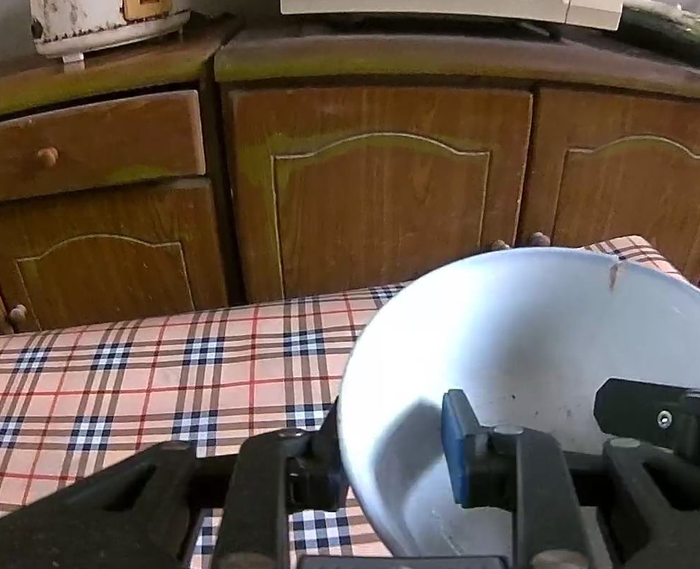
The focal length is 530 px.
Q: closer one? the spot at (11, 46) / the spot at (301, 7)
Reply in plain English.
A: Out of the spot at (11, 46) and the spot at (301, 7), closest to the camera is the spot at (301, 7).
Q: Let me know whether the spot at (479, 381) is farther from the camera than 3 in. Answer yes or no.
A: Yes.
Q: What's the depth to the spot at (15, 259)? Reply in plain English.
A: The estimated depth of the spot at (15, 259) from the camera is 25.4 in.
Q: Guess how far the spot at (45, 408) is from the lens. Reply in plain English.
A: The distance from the camera to the spot at (45, 408) is 17.0 in.
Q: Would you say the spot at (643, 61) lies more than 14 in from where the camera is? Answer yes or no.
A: Yes.
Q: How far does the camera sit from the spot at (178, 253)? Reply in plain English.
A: Measured from the camera, the spot at (178, 253) is 26.2 in away.
